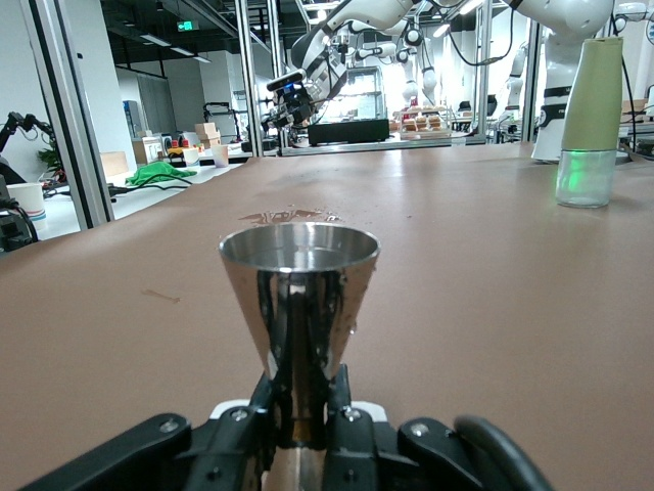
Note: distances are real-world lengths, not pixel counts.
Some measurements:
pixel (559, 259) to pixel (48, 400) straight line - 447 millimetres.
pixel (306, 178) depth - 1082 millimetres.
more distant of pixel (597, 407) / pixel (559, 259) - Pixel (559, 259).
depth reading for pixel (18, 459) - 199 millimetres.
distance from camera to pixel (48, 400) - 242 millimetres.
lens-to-pixel (271, 393) distance - 135 millimetres.
